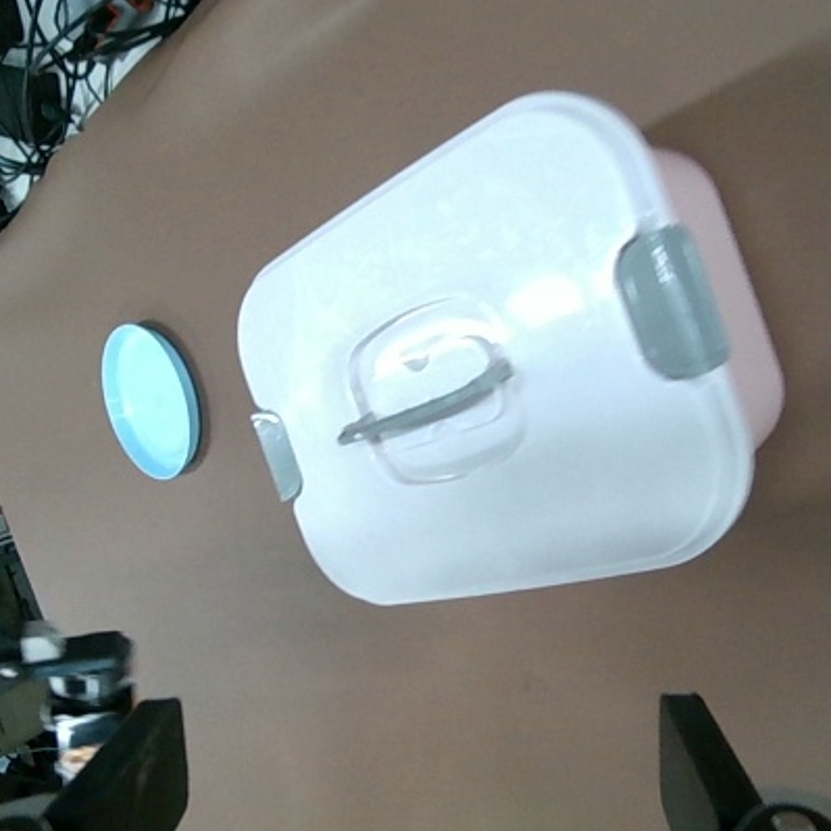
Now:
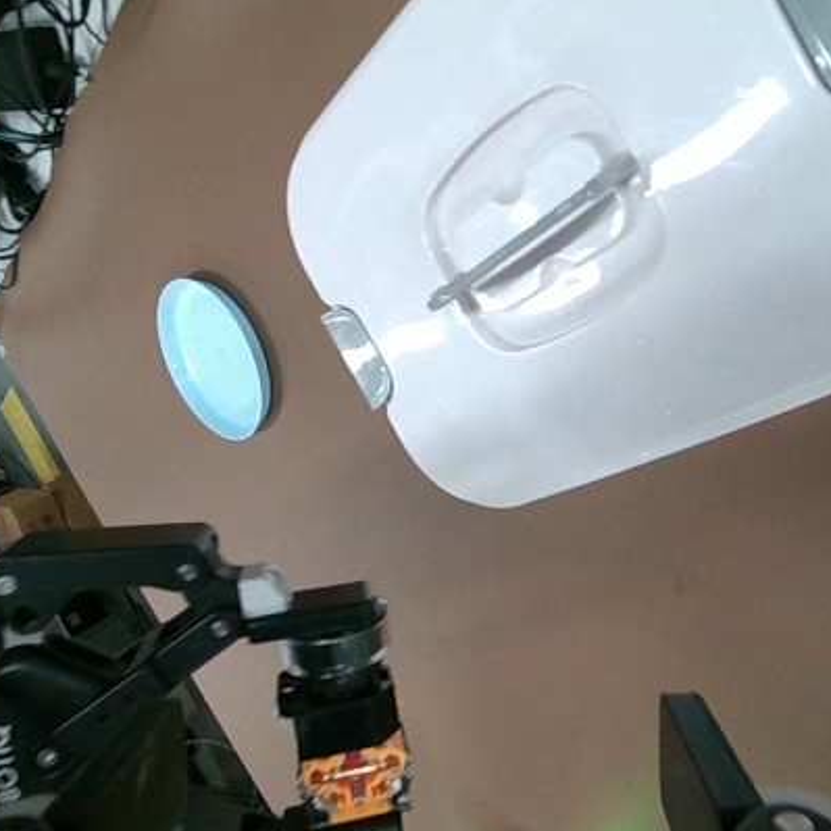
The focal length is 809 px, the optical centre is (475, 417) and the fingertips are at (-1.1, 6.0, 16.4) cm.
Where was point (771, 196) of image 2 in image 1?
[600, 423]
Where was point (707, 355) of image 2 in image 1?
[546, 523]
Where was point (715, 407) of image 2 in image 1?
[548, 564]
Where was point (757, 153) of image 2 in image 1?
[593, 390]
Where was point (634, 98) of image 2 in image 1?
[515, 324]
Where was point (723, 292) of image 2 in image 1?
[562, 481]
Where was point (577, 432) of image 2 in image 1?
[444, 557]
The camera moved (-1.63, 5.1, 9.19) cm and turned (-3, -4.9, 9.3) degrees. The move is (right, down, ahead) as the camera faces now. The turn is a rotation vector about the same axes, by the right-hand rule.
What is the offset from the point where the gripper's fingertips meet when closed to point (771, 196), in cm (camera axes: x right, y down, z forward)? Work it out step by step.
Same point in image 1: (600, 423)
Lens distortion: small
Without the rotation = (600, 423) rotated by (3, 4.9, -9.3) degrees = (668, 354)
Shift in y = 354 - 196 = 158 px
Pixels from centre = 354 - 417 = -63 px
Depth = (focal length * move down - pixels from centre * move ahead) / shift = (809 * 5.1 - (-63) * 9.19) / 158 = (4125.9 - (-578.97)) / 158 = 4704.87 / 158 = 29.8 cm
Right of the camera = (x - centre x) * depth / focal length = (771 - 475) * 29.8 / 809 = 10.9 cm
Down from the camera = (y - centre y) * depth / focal length = (196 - 417) * 29.8 / 809 = -8.1 cm
From the fingertips = (right, down, depth) - fingertips = (10.9, -8.1, 29.8) - (-1.1, 6.0, 16.4) = (12.0, -14.1, 13.4) cm
Between the fingers? no
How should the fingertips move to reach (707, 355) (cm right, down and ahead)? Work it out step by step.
Same point in image 1: (546, 523)
Lens distortion: small
Without the rotation = (546, 523) rotated by (3, 4.9, -9.3) degrees = (629, 463)
Shift in y = 463 - 355 = 108 px
Pixels from centre = 463 - 417 = 46 px
Depth = (focal length * move down - pixels from centre * move ahead) / shift = (809 * 5.1 - 46 * 9.19) / 108 = (4125.9 - 422.74) / 108 = 3703.16 / 108 = 34.3 cm
Right of the camera = (x - centre x) * depth / focal length = (707 - 475) * 34.3 / 809 = 9.8 cm
Down from the camera = (y - centre y) * depth / focal length = (355 - 417) * 34.3 / 809 = -2.6 cm
From the fingertips = (right, down, depth) - fingertips = (9.8, -2.6, 34.3) - (-1.1, 6.0, 16.4) = (10.9, -8.6, 17.9) cm
Between the fingers? no
